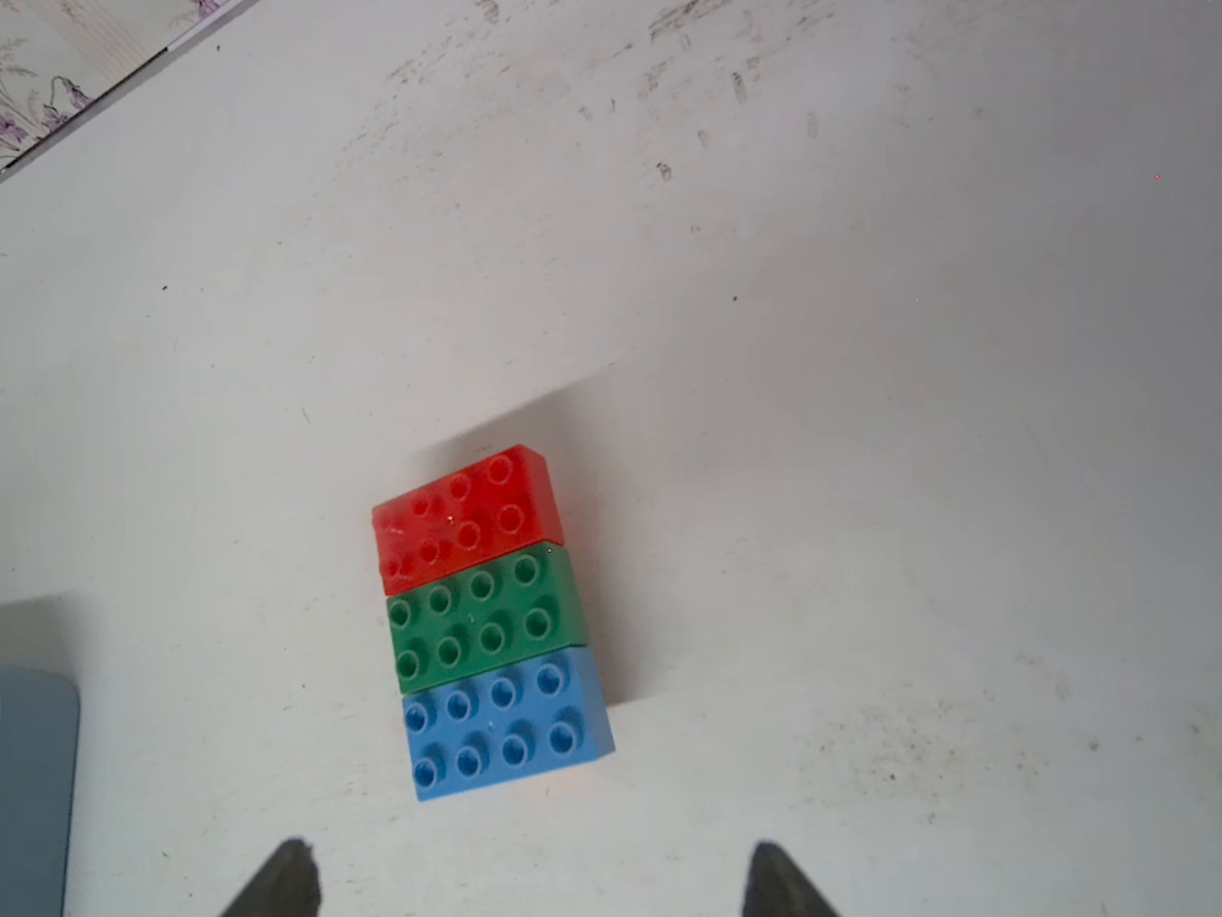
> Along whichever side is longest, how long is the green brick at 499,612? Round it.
around 7 centimeters
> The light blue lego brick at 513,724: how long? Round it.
Approximately 7 centimeters.
